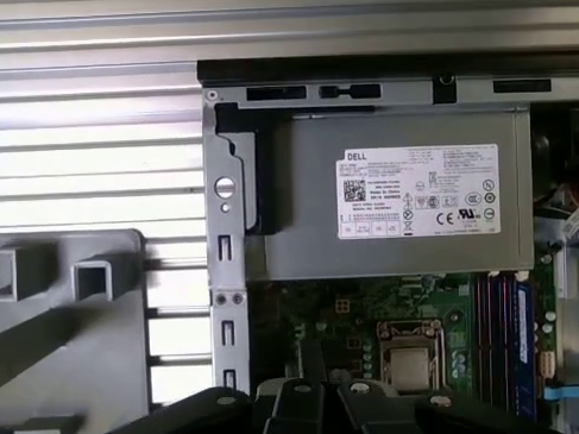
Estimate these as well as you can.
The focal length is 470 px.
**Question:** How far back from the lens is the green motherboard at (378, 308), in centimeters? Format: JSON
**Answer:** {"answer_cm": 37.0}

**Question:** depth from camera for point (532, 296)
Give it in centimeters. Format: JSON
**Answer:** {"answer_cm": 34.2}

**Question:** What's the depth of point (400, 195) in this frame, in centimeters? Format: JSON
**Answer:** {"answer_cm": 22.4}

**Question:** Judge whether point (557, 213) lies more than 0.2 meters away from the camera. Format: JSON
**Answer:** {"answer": true}

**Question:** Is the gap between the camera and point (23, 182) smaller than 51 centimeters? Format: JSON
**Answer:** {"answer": true}

